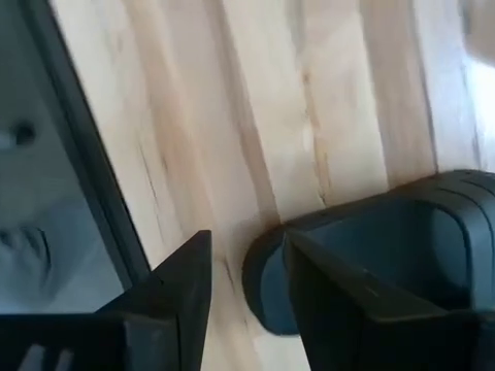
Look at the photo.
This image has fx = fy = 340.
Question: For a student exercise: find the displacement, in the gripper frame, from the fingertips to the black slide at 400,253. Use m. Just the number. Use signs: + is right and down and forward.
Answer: 0.122, 0.078, 0.118

